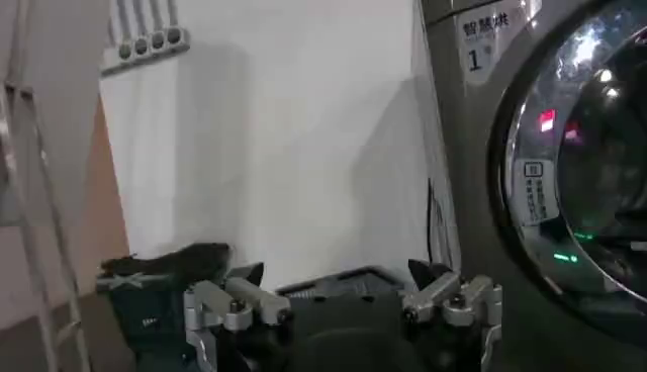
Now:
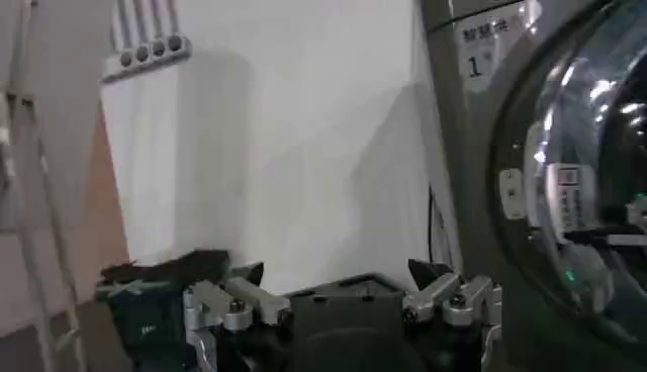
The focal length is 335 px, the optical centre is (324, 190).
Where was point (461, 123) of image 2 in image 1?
[461, 117]
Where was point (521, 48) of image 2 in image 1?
[521, 41]
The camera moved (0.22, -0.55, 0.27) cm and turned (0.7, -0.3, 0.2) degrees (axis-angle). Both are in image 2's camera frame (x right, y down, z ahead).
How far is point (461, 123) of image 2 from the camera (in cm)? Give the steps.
In image 1: (461, 117)
Lens distortion: small
Corrected for the turn = (461, 117) rotated by (-0.7, 0.3, -0.2) degrees = (462, 121)
Shift in y = 121 - 123 = -2 px, too small to triangulate
Depth ≈ 58.7 cm
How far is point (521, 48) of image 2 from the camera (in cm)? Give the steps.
In image 1: (521, 41)
Lens distortion: small
Corrected for the turn = (521, 41) rotated by (-0.7, 0.3, -0.2) degrees = (522, 45)
Shift in y = 45 - 48 = -3 px, too small to triangulate
Depth ≈ 53.8 cm
